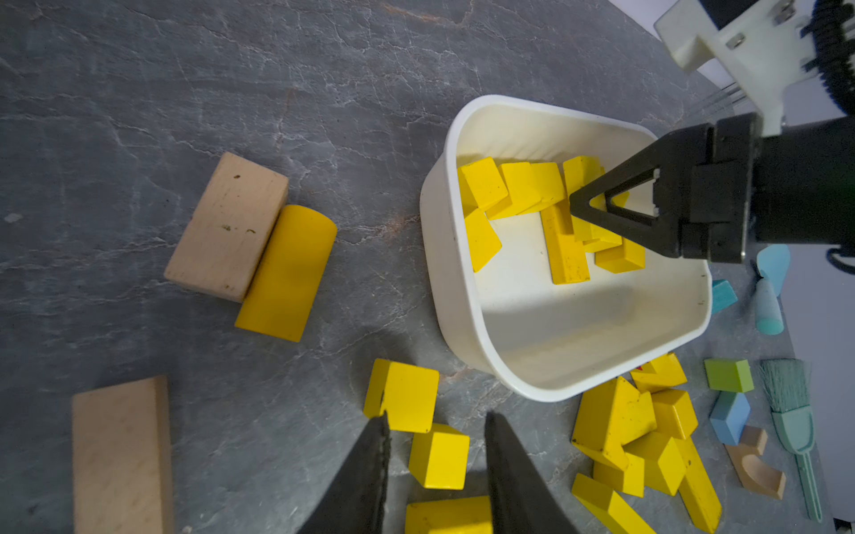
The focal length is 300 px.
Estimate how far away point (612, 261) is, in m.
0.270
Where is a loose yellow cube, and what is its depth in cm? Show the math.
Pixel: (439, 455)
Edge pixels: (410, 452), (467, 461)
Size in the image = √((467 - 410)² + (461 - 452)²) = 58 px
Actual size ≈ 3.2 cm
Depth = focal length × actual size / size in the image = 300 × 3.2 / 58 = 16.6 cm
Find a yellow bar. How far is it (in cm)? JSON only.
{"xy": [448, 516], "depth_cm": 16.1}
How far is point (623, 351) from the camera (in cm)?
20.0
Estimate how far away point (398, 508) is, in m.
0.170
